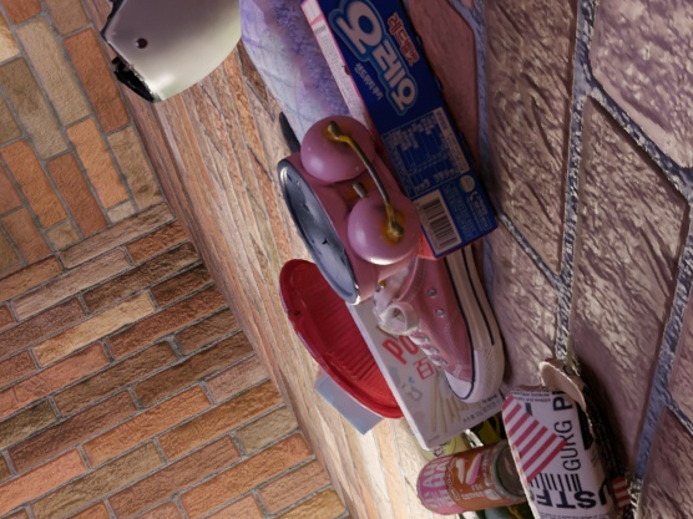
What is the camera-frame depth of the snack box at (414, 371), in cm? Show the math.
Opposite edges: (370, 299), (455, 437)
True size across the line of sight ≈ 14.8 cm
Size in pixels = √((455 - 370)² + (437 - 299)²) = 162 px
Focal length ≈ 1140 px
Distance = focal length · true size / size in pixels = 1140 · 14.8 / 162 = 104.1 cm
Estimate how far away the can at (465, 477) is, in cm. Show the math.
Opposite edges: (418, 497), (517, 471)
True size across the line of sight ≈ 9.5 cm
Size in pixels = √((517 - 418)² + (497 - 471)²) = 102 px
Distance = focal length · true size / size in pixels = 1140 · 9.5 / 102 = 106.2 cm
